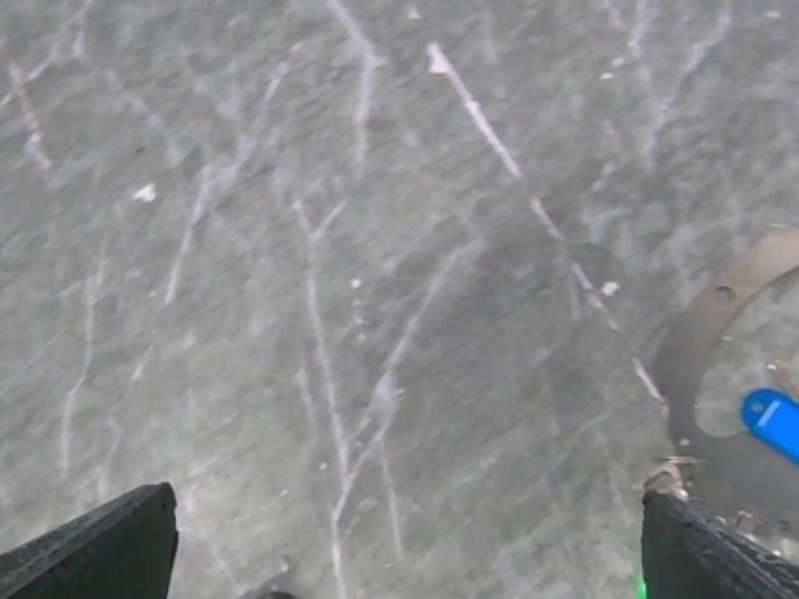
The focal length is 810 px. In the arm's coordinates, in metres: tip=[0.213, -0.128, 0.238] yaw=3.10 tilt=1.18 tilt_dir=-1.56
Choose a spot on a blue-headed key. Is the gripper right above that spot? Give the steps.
Blue-headed key: pixel (796, 431)
Where the gripper would land: (484, 593)
Offset right in the image ≈ 0.140 m
Offset up in the image ≈ 0.069 m
Image right, in the arm's axes = (cos(yaw), sin(yaw)) = (cos(3.10), sin(3.10)) = (-0.999, 0.042)
Image up, in the arm's axes = (-sin(yaw), cos(yaw)) = (-0.042, -0.999)
Move = offset right × image right + offset up × image up = 0.140 × (-0.999, 0.042) + 0.069 × (-0.042, -0.999) = (-0.143, -0.063) m
Goal = tip + move = (0.213, -0.128) + (-0.143, -0.063) = (0.070, -0.191) m
Distance to move = √((-0.143)² + (-0.063)²) = 0.156 m
Lined up (within 0.02 m)? 0.156 ≥ 0.02, so no
